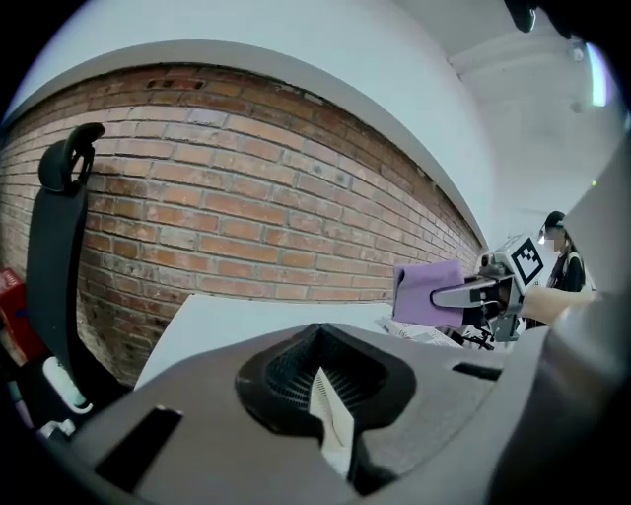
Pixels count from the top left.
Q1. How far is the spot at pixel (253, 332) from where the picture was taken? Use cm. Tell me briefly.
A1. The range from the camera to the spot at pixel (253, 332) is 31.5 cm.

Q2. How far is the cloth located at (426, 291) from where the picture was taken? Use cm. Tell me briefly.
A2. The range from the camera to the cloth located at (426, 291) is 20.6 cm.

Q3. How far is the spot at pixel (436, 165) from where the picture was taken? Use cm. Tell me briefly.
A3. The range from the camera to the spot at pixel (436, 165) is 50.0 cm.

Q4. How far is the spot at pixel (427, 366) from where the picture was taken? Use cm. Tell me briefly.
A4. The range from the camera to the spot at pixel (427, 366) is 4.2 cm.

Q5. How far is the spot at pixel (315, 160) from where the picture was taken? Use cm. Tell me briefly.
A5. The range from the camera to the spot at pixel (315, 160) is 43.1 cm.

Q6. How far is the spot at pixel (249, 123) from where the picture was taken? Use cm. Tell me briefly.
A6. The range from the camera to the spot at pixel (249, 123) is 33.1 cm.

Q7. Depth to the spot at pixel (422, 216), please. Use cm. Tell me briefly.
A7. The distance from the camera to the spot at pixel (422, 216) is 70.1 cm.

